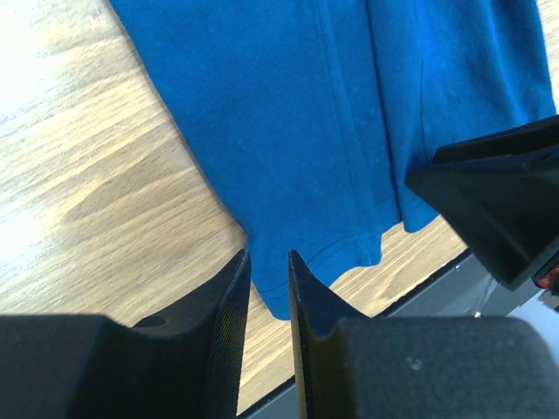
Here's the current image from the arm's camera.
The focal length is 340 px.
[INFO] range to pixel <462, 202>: 6.7 in
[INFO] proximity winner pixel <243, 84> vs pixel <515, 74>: pixel <243, 84>
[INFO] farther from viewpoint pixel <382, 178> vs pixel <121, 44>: pixel <382, 178>
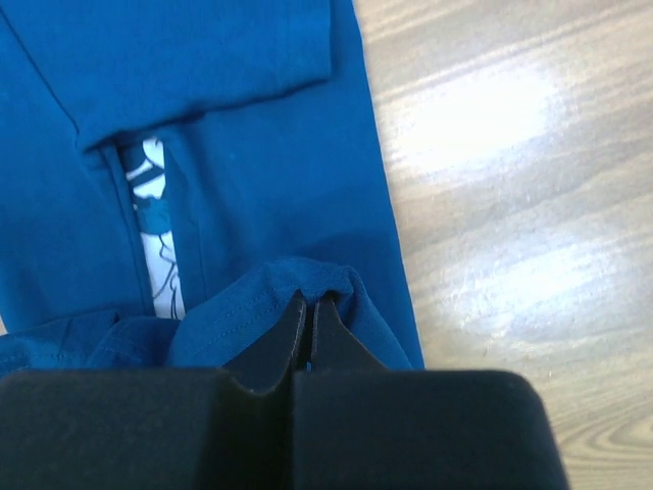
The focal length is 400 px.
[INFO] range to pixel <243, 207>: 7.5 in
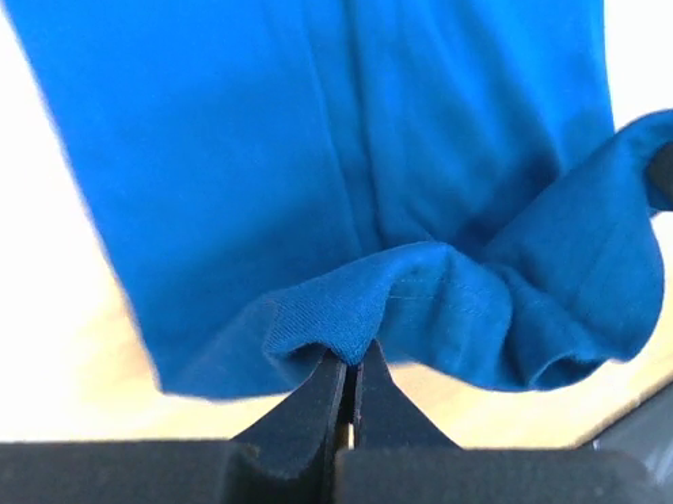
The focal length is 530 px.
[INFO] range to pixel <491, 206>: 8.4 in
